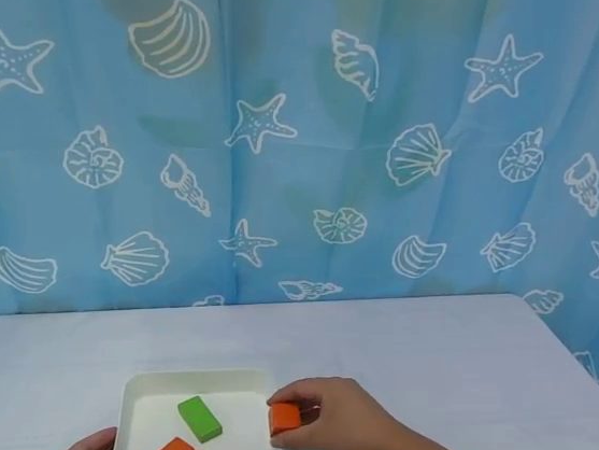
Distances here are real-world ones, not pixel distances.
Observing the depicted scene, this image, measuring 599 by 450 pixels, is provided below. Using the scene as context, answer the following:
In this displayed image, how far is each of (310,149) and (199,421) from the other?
1.349 ft

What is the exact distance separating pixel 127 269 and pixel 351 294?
36.3cm

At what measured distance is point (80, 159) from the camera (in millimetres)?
670

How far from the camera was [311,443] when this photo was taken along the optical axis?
53.2 cm

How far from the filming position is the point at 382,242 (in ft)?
2.75

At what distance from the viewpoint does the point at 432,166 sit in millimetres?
776

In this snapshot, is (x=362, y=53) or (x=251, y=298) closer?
(x=362, y=53)

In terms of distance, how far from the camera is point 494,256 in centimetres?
89.5

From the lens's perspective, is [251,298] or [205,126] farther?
[251,298]

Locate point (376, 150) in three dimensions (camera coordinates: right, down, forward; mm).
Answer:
(105, -111, 738)

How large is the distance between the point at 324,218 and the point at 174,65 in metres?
0.31

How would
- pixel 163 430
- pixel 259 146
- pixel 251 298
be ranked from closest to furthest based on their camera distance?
pixel 163 430, pixel 259 146, pixel 251 298

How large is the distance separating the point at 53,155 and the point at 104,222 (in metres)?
0.12

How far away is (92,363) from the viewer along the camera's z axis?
69.5 cm

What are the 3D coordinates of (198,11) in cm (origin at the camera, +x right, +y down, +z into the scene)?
(-11.1, -25.9, 59.4)

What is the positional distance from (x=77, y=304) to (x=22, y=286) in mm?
86

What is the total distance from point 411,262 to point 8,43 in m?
0.64

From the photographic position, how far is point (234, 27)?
0.61 meters

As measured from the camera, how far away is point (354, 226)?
80.3 centimetres

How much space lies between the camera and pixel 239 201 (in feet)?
2.52

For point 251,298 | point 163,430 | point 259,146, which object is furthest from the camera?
point 251,298

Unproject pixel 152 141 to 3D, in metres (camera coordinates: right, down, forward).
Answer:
(-0.188, -0.118, 0.681)
